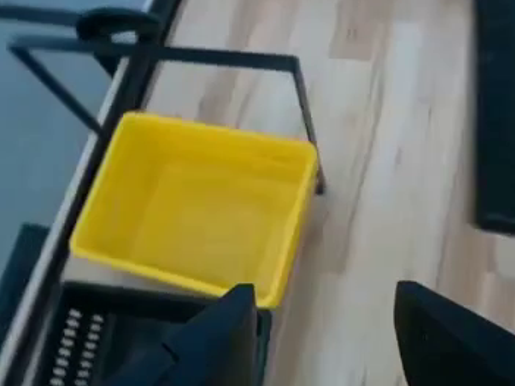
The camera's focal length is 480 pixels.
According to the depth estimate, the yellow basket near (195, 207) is 40 cm from the camera.
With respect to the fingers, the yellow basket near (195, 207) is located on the left.
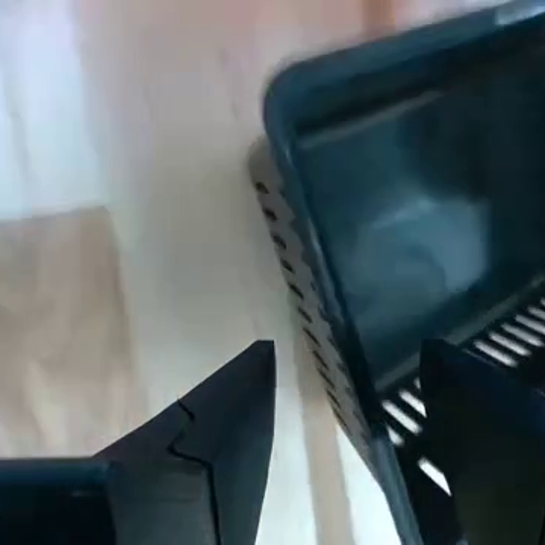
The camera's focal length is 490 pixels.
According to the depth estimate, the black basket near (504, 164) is 17 cm from the camera.
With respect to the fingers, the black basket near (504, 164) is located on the right.
